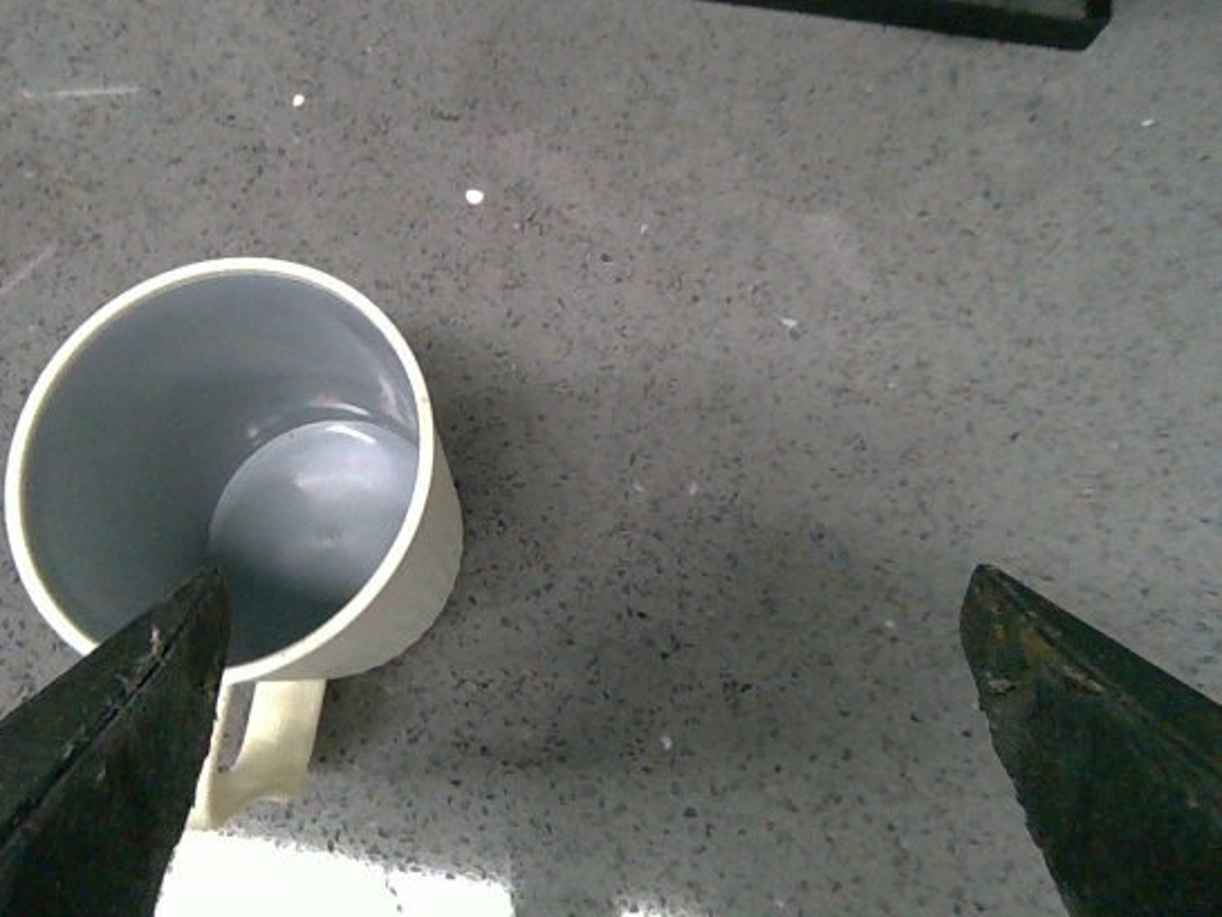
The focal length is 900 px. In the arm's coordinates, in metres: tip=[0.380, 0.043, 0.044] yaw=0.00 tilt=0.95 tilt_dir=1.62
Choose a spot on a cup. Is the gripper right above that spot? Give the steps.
Cup: pixel (232, 422)
Spot straight below the gripper: (570, 705)
Gap right in the picture: about -0.092 m
Gap up in the picture: about 0.071 m
Picture right, in the arm's axes = (cos(yaw), sin(yaw)) = (cos(0.00), sin(0.00)) = (1.000, 0.000)
Picture up, in the arm's axes = (-sin(yaw), cos(yaw)) = (0.000, 1.000)
Move = gap right * picture right + gap up * picture up = -0.092 * (1.000, 0.000) + 0.071 * (0.000, 1.000) = (-0.092, 0.071) m
New position = tip + move = (0.380, 0.043) + (-0.092, 0.071) = (0.288, 0.114) m
Length of the move = sqrt((-0.092)^2 + 0.071^2) = 0.116 m
Lined up (within 0.02 m)? 0.116 >= 0.02, so no
